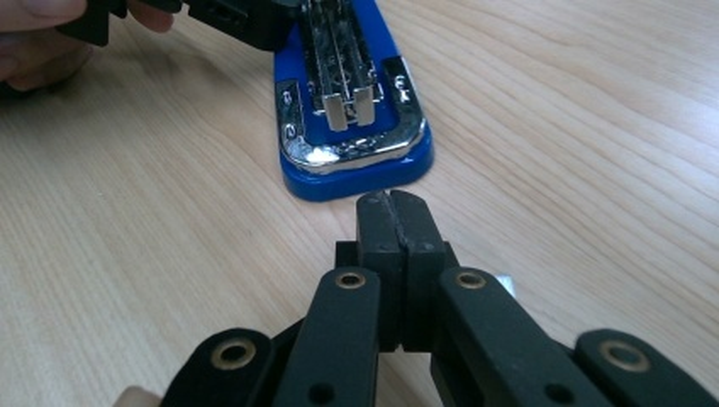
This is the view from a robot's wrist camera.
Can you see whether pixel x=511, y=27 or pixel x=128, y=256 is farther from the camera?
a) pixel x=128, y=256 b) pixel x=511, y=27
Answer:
b
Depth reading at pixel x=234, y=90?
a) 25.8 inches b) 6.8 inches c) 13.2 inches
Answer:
b
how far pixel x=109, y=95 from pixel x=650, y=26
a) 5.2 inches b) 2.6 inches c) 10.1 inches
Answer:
c
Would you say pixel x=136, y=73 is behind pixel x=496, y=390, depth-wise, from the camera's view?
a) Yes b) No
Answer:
a
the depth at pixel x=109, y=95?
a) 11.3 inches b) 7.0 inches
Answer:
b
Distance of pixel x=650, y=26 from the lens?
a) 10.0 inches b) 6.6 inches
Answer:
b
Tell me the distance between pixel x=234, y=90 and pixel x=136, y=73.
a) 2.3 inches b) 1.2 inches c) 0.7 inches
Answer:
a
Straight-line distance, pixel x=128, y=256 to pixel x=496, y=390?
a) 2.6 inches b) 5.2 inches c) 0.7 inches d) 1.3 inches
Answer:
b
